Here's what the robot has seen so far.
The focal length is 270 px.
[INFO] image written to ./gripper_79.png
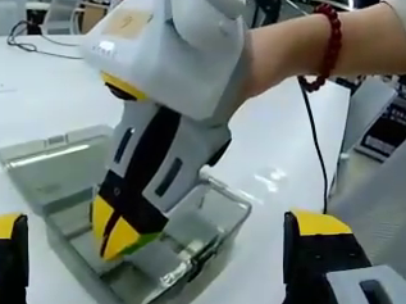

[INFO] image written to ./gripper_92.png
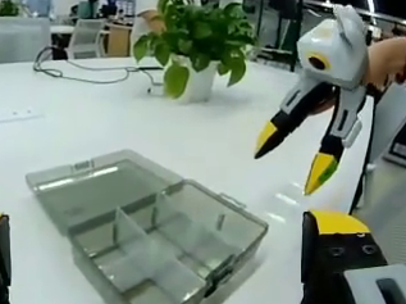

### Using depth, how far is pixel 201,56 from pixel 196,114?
0.162 m

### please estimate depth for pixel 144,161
0.374 m

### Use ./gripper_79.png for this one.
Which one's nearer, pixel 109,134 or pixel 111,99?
pixel 109,134

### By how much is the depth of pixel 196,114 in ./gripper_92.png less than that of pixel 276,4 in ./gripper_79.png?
1.368 m

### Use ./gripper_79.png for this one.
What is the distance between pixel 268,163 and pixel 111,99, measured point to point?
0.337 m

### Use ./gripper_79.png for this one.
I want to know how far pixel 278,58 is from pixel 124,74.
0.104 m

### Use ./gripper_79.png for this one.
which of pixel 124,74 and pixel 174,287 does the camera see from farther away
pixel 174,287

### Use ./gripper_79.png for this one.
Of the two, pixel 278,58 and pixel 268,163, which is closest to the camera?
pixel 278,58

